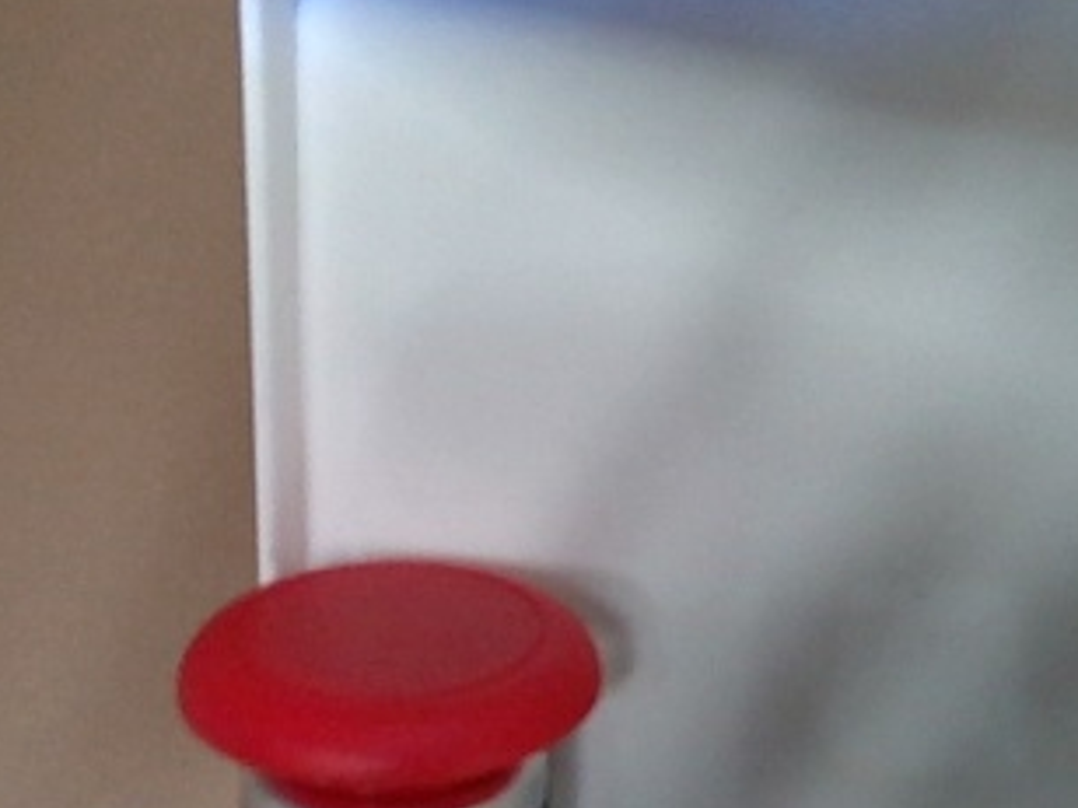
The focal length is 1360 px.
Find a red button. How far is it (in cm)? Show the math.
Location: (383, 690)
Edges: (180, 689), (596, 689)
Span in the image = 596 − 180 = 416 px
Real span ≈ 3.9 cm
Depth = focal length × real span ÷ span in the image = 1360 × 3.9 ÷ 416 = 12.8 cm
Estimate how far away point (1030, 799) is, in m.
0.152
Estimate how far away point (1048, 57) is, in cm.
11.8
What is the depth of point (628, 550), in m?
0.149
